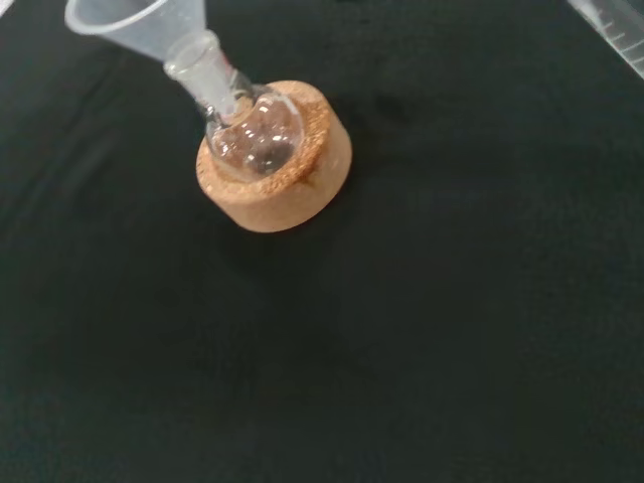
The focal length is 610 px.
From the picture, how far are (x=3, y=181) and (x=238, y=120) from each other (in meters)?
0.260

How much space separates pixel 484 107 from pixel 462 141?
0.071 feet

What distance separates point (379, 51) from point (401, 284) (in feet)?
0.507

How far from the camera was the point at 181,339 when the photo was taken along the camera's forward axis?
31.6 cm

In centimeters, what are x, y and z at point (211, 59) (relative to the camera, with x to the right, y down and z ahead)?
(-4.9, -8.0, 26.9)

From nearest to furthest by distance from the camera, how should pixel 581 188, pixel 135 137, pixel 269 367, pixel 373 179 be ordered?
pixel 581 188 → pixel 269 367 → pixel 373 179 → pixel 135 137

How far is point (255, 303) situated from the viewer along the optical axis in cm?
30.7

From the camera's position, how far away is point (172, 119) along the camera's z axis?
41.6 centimetres

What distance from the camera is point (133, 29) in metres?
0.237

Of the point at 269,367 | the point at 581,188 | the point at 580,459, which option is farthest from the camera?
the point at 269,367

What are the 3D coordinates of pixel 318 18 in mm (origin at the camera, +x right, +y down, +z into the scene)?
(-4, -146, 402)

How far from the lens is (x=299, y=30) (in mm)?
405

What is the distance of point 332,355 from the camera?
273 millimetres

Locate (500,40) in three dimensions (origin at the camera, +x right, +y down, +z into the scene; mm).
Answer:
(91, -105, 322)

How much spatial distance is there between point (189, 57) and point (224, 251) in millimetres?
109

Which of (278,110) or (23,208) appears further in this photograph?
(23,208)

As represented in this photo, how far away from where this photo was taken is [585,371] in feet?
0.740

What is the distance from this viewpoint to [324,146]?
302 mm

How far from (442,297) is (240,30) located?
0.871 ft

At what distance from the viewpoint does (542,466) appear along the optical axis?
21.6 cm

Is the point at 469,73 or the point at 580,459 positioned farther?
the point at 469,73

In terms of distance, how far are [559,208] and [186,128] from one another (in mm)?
245

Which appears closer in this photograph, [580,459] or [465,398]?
[580,459]
